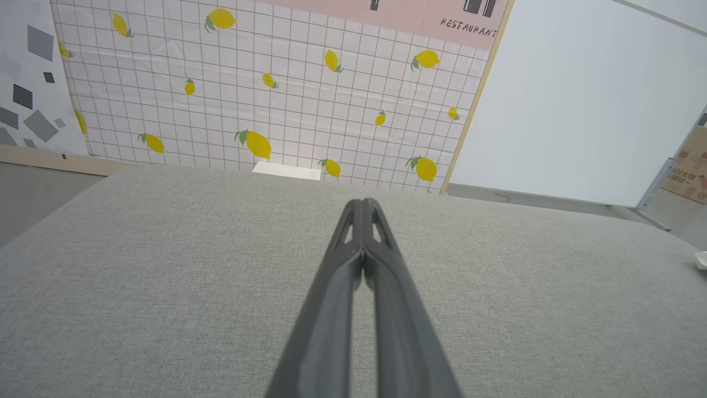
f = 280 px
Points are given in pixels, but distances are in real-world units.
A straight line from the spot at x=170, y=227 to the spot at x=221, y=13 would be sixty-nine centimetres long.
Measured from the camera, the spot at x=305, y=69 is eighty centimetres away.
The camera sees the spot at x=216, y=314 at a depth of twenty-three centimetres.
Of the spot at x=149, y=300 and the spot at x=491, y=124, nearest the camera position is the spot at x=149, y=300.
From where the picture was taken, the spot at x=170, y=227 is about thirty-one centimetres away.
